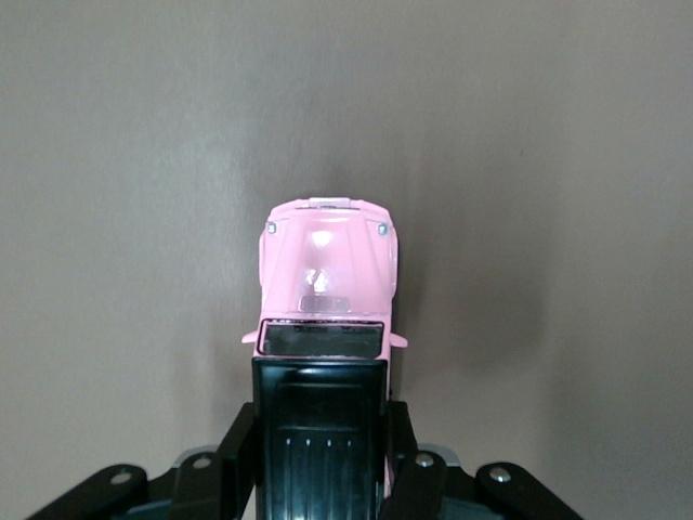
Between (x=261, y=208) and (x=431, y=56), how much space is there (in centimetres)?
9.2

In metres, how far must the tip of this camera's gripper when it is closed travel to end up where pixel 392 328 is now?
0.048

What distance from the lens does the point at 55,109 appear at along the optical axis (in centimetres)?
16.1

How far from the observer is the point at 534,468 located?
0.634ft

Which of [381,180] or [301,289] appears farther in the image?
[381,180]

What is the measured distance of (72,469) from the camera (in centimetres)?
17.9

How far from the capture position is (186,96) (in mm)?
164

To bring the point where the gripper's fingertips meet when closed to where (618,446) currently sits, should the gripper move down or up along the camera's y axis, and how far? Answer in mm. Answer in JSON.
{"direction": "down", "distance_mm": 23}

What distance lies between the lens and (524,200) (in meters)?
0.178

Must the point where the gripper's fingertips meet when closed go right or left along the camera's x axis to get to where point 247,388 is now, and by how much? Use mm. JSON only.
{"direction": "left", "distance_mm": 34}

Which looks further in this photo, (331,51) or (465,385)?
(465,385)

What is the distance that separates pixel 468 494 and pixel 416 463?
0.049 feet

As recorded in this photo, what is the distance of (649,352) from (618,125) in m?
0.102

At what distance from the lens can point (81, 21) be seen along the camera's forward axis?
15.7 cm

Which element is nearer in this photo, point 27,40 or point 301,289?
point 301,289

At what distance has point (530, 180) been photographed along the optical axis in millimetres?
177

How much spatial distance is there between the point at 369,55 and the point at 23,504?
0.238 meters

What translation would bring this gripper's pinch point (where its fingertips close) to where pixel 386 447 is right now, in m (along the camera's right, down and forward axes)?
(0.022, -0.005, -0.033)

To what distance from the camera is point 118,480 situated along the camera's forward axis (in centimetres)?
10.5

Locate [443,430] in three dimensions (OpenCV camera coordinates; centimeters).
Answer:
(4.2, 7.5, 18.8)

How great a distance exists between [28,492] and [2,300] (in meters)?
0.084

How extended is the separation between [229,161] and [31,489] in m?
0.163

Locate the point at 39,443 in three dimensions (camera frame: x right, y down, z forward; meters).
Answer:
(-0.132, 0.076, 0.177)

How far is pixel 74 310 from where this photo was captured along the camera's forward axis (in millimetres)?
171

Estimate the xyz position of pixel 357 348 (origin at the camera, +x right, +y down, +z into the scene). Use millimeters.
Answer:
(2, 25, 127)
